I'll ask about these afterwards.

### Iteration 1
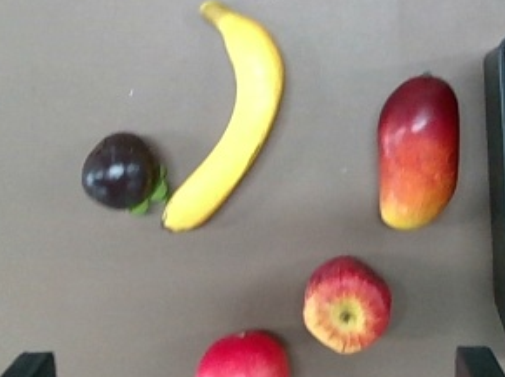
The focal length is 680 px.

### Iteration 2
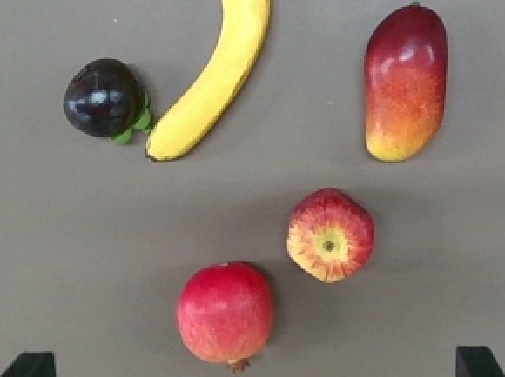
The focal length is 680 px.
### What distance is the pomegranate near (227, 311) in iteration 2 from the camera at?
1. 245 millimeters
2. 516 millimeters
2. 516 millimeters

